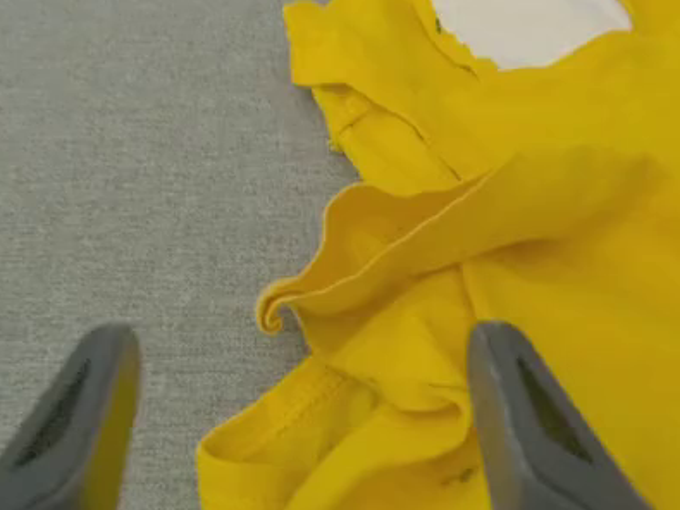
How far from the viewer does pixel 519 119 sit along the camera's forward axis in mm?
267

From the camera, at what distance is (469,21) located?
300 millimetres

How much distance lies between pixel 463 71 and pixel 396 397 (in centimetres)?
15.2

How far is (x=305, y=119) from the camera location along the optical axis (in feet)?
0.894

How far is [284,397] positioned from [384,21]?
0.157 meters

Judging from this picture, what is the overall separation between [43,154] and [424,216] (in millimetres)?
125

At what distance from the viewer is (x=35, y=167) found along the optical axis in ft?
0.841

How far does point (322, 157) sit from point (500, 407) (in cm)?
17.6

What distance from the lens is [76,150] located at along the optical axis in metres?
0.262

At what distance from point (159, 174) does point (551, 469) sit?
0.192 meters

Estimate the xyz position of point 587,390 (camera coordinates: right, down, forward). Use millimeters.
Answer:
(52, 28, 180)

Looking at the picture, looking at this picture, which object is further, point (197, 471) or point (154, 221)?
point (154, 221)

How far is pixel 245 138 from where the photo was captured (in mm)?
265

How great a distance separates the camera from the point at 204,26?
0.320 metres

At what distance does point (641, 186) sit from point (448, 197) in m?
0.049

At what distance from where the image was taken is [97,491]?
83 millimetres

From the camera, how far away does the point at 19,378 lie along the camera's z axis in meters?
0.204

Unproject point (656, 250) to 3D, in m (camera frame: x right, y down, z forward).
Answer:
(0.081, -0.001, 0.219)

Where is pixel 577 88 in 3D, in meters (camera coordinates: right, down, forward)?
(0.078, -0.056, 0.281)
